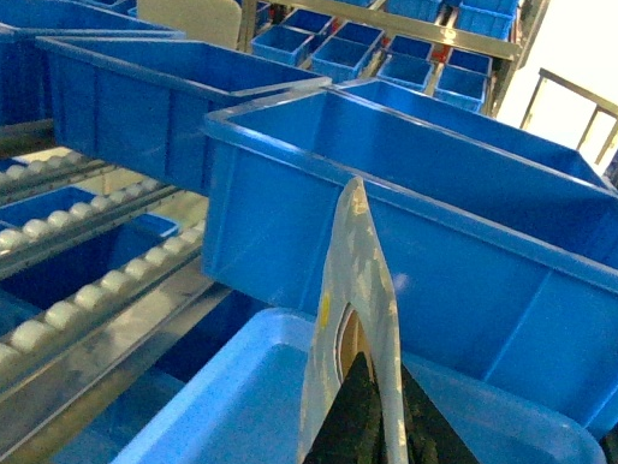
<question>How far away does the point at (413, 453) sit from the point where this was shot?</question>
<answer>0.069 m</answer>
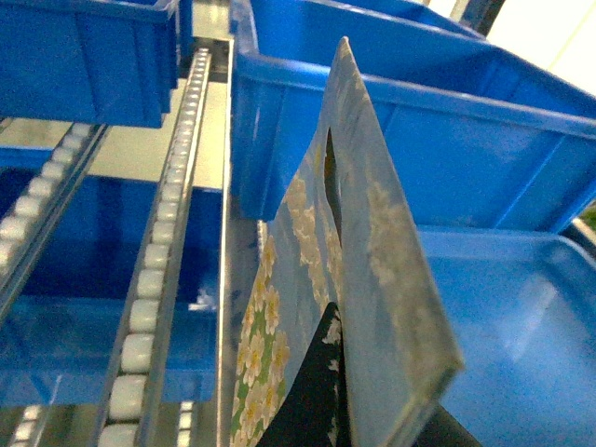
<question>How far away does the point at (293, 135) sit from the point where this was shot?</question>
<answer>0.330 m</answer>
